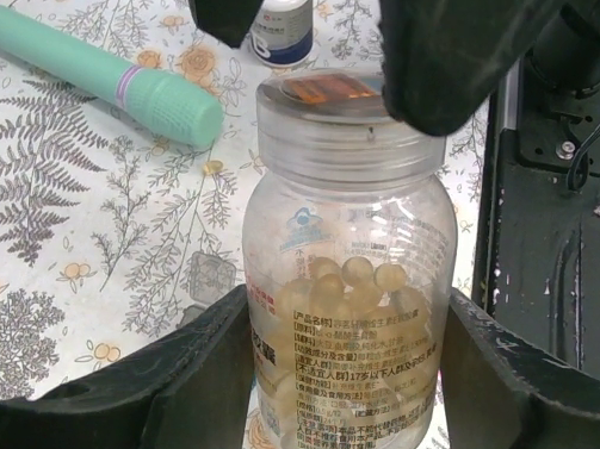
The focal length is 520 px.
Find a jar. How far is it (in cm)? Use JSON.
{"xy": [350, 223], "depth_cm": 9.9}
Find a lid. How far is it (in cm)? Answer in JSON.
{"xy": [335, 144], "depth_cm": 9.1}
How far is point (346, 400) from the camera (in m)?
0.12
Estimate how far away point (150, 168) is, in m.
0.38
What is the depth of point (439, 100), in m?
0.07
